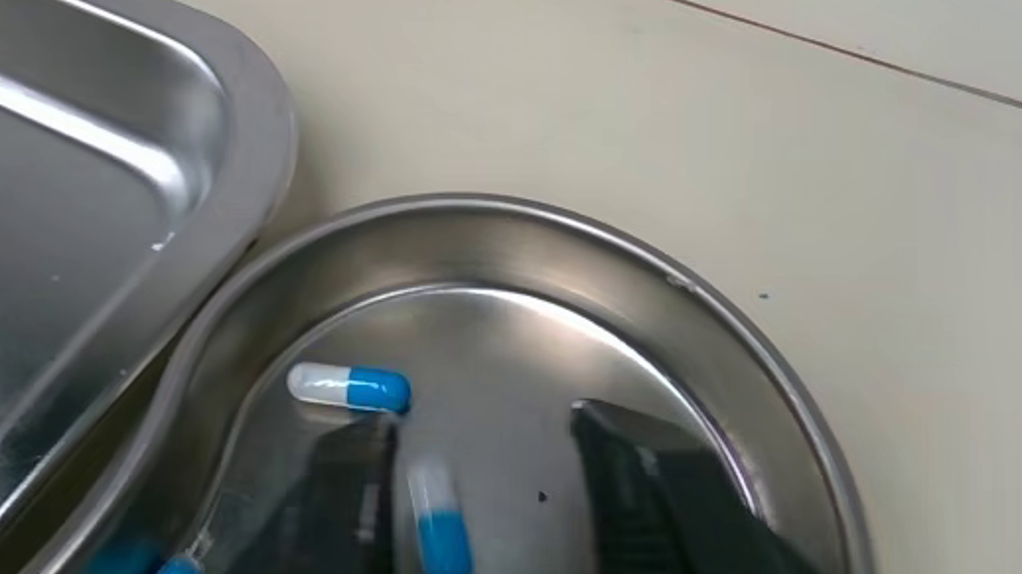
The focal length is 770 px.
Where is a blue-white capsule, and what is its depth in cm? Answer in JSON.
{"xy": [362, 389], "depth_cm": 13.8}
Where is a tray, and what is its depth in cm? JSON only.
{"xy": [515, 310], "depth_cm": 14.4}
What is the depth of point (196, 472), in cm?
12.7
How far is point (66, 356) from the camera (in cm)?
14.7
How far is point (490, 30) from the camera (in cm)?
19.5
